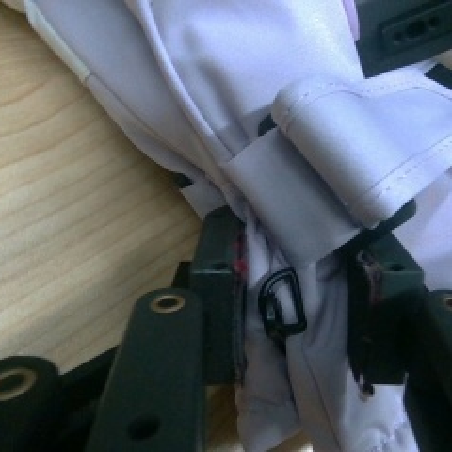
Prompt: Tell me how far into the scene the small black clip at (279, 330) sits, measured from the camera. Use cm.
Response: 8.9 centimetres

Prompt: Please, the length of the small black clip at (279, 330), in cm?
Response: 1.4 centimetres

